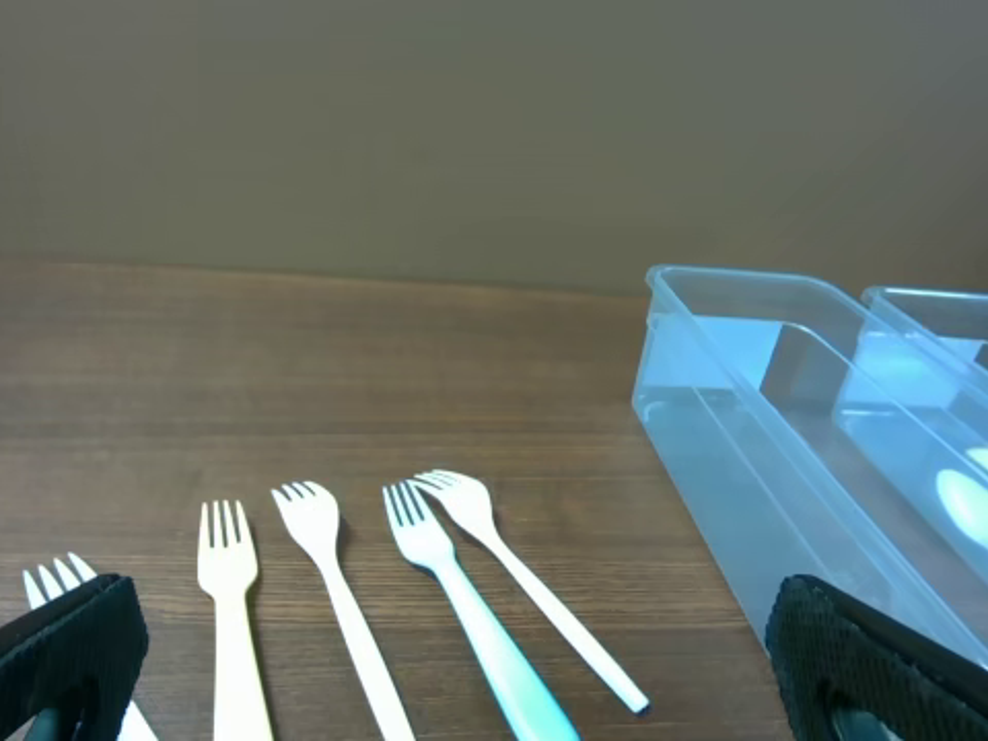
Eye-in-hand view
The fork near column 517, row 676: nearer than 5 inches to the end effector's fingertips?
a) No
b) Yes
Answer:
a
